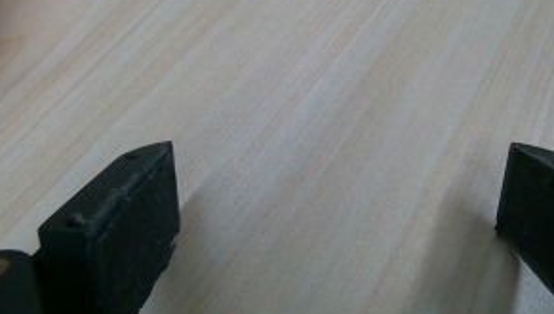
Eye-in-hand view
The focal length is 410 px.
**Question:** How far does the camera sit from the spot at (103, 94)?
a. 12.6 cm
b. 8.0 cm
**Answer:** a.

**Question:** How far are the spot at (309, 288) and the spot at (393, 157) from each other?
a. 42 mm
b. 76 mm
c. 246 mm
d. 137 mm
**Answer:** a.

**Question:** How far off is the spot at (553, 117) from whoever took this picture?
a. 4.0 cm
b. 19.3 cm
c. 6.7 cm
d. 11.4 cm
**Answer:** d.

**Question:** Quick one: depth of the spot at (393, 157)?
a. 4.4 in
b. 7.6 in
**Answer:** a.

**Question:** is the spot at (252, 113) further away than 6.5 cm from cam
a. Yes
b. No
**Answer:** a.

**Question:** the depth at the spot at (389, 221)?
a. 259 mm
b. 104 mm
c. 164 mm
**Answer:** b.

